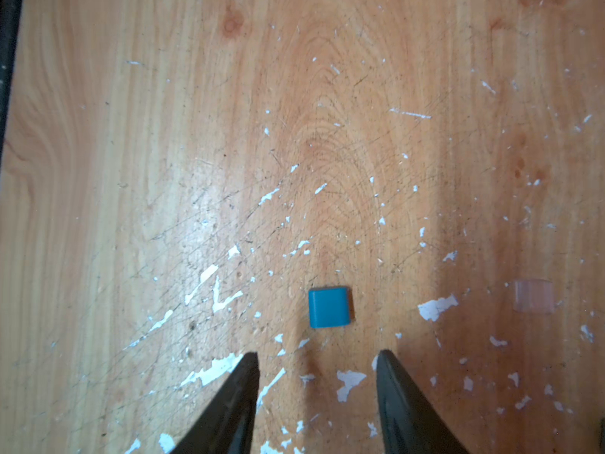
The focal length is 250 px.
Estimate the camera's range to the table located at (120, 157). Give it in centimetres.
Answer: ~14.0 cm
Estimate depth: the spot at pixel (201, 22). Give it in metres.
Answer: ~0.140 m
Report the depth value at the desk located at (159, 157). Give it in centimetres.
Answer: ~13.8 cm
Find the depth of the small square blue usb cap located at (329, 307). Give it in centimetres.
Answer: ~12.1 cm
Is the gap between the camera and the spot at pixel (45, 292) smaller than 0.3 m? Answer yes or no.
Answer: yes
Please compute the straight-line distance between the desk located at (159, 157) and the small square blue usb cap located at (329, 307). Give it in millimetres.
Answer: ~113 mm
